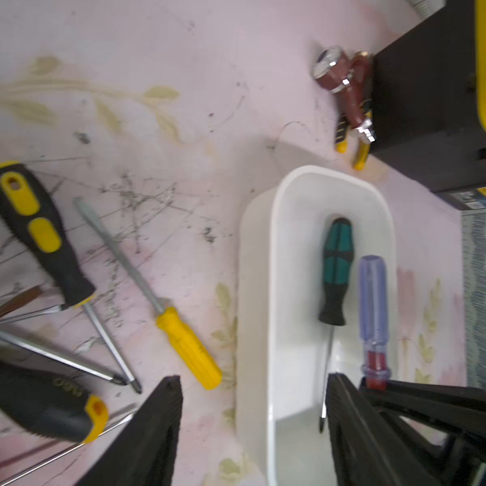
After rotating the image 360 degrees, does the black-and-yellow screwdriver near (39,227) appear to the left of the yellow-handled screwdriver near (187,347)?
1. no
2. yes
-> 2
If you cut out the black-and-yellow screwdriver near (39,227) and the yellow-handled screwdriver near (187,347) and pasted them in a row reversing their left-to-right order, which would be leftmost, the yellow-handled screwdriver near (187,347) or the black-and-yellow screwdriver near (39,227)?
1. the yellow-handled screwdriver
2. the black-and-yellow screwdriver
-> 1
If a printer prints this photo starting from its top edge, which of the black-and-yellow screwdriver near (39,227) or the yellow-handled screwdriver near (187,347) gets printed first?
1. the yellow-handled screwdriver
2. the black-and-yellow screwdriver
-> 2
